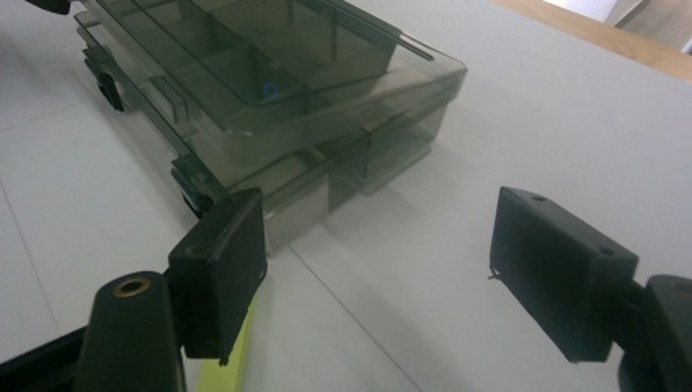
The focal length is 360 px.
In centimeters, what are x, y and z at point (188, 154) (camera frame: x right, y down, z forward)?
(-6.7, -1.8, 15.2)

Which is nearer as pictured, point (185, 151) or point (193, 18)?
point (185, 151)

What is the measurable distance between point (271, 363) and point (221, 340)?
2.96 inches

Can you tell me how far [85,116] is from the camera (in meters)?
0.22

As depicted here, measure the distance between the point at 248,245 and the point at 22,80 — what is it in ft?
0.87

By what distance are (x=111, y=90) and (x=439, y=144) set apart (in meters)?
0.20

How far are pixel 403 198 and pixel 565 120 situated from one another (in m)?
0.13

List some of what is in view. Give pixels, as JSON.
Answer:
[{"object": "box", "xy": [270, 90]}]

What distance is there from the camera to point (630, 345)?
0.06m

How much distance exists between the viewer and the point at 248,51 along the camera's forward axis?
199 millimetres

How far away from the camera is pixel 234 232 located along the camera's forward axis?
7.7 centimetres

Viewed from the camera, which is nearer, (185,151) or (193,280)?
(193,280)

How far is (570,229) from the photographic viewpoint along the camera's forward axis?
0.07 meters

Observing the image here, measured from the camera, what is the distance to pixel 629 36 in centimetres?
34.3

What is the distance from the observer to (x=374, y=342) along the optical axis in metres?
0.14

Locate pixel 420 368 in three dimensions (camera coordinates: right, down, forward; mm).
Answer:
(29, 67, 137)

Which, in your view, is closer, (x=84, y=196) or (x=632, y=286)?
(x=632, y=286)

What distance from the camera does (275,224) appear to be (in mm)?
145
